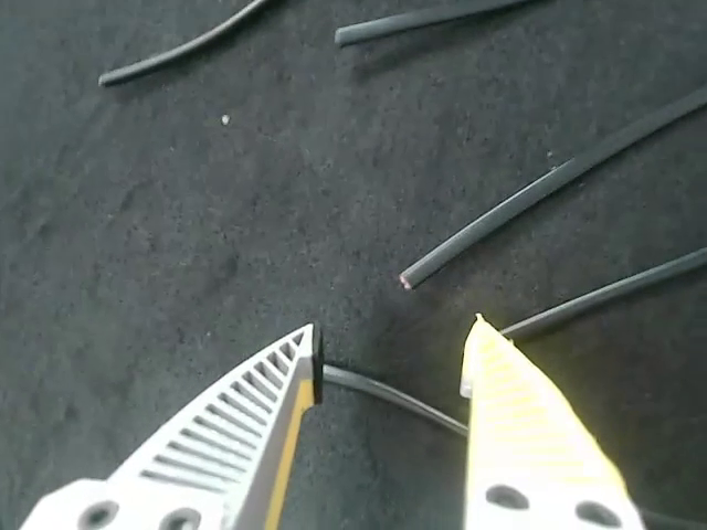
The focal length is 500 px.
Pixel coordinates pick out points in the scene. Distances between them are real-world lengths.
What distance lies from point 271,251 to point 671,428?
112 millimetres

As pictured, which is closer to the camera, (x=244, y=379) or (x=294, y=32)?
(x=244, y=379)

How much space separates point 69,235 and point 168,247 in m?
0.037

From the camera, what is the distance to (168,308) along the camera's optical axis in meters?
0.153

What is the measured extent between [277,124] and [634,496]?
13.6cm

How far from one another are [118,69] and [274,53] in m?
0.055

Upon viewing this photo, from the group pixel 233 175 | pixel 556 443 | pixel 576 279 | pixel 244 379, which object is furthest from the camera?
pixel 233 175

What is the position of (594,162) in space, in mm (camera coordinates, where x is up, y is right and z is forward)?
(25, 65, 130)

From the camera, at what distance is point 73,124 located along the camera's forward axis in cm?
17.0

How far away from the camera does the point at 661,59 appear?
130 millimetres

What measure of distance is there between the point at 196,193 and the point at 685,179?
13.5 centimetres

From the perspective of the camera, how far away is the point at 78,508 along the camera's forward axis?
0.071 meters

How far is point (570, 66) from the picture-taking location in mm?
135

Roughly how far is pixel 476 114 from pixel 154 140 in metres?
0.100

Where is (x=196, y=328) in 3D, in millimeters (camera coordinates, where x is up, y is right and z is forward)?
(-21, -44, 150)

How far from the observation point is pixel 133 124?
0.165m

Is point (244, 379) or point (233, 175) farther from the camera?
point (233, 175)

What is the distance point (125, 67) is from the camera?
0.167 m

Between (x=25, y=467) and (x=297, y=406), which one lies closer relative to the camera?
(x=297, y=406)

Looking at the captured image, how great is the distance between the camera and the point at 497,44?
14.1 centimetres

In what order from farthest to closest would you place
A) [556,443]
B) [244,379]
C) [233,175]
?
[233,175] → [244,379] → [556,443]

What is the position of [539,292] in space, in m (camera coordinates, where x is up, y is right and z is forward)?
(-0.009, 0.051, 0.130)

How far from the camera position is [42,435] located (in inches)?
6.19
